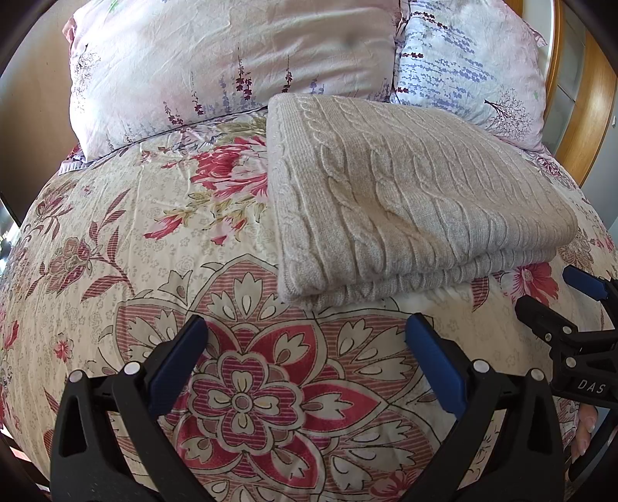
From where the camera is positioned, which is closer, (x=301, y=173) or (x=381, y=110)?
(x=301, y=173)

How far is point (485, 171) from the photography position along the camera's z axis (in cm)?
13.0

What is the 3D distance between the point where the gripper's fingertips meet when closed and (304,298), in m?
0.04

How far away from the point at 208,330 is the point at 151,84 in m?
0.29

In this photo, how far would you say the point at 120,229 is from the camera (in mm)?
153

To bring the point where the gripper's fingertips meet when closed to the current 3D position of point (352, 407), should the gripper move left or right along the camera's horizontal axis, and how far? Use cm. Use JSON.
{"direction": "right", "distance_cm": 1.9}

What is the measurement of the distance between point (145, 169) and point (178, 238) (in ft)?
0.43

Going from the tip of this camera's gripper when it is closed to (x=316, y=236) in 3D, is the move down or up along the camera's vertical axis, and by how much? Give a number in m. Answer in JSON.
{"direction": "up", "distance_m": 0.041}

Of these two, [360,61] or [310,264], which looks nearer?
[310,264]

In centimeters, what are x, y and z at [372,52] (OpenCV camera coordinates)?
(9.1, -27.7, 23.3)

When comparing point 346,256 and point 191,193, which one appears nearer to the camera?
point 346,256

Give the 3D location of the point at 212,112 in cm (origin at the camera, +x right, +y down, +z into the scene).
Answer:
(-12.5, -18.2, 25.5)

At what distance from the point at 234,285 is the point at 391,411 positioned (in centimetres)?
10.0

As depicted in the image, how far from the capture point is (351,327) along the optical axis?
110 millimetres

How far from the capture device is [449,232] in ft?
0.34

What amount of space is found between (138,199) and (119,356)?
0.465ft

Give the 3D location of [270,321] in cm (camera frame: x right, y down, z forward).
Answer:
(-1.8, 3.3, 11.0)

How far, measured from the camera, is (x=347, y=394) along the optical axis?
8.8 centimetres

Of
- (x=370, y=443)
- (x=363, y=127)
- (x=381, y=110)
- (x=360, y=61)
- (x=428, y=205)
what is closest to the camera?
(x=370, y=443)

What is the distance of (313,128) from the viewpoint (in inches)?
4.98

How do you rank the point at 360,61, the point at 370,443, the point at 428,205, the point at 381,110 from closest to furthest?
the point at 370,443, the point at 428,205, the point at 381,110, the point at 360,61

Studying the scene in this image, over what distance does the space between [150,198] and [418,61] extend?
387mm

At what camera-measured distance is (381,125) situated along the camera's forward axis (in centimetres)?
13.9

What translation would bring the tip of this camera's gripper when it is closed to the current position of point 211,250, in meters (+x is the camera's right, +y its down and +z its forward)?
(-0.059, -0.035, 0.007)

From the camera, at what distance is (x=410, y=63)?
0.25m

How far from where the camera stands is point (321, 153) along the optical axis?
11.2 cm

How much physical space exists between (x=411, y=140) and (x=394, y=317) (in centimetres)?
10.6
